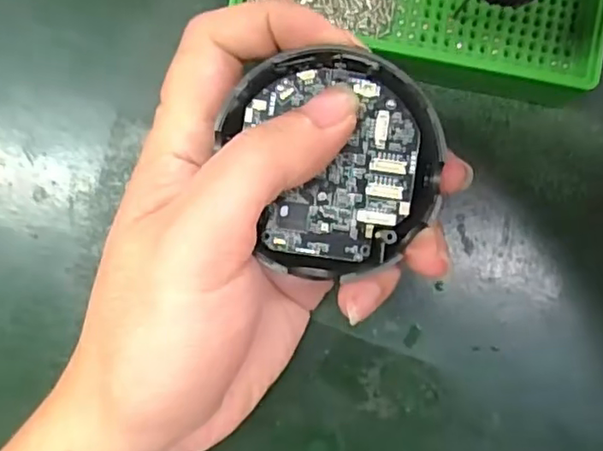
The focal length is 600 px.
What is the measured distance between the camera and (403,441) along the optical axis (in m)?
0.24

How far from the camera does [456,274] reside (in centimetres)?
24.2

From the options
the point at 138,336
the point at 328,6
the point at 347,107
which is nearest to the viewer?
the point at 138,336

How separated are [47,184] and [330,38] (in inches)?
5.11

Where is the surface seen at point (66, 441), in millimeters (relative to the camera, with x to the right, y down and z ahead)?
(-69, 63, 182)

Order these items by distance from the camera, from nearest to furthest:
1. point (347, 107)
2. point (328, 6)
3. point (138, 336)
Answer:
point (138, 336)
point (347, 107)
point (328, 6)

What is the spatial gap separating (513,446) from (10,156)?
229mm

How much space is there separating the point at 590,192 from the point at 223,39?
0.16 m

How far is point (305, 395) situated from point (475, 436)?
6.9cm

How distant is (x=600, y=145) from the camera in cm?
24.2

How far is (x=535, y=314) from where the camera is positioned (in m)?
0.24

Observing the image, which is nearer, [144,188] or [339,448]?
[144,188]

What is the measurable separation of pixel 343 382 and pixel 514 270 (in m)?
0.08

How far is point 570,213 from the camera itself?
243mm

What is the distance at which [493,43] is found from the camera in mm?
227

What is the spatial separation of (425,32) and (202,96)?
9.3 cm

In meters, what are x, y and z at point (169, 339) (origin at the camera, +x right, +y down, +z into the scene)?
(-0.035, 0.030, 0.162)

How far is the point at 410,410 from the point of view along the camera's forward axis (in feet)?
0.79

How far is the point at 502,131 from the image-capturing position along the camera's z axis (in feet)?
0.79

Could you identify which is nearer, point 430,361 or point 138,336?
point 138,336

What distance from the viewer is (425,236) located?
0.19m

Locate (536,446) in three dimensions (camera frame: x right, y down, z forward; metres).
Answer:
(0.094, 0.088, 0.242)

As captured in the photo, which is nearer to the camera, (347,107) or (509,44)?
(347,107)
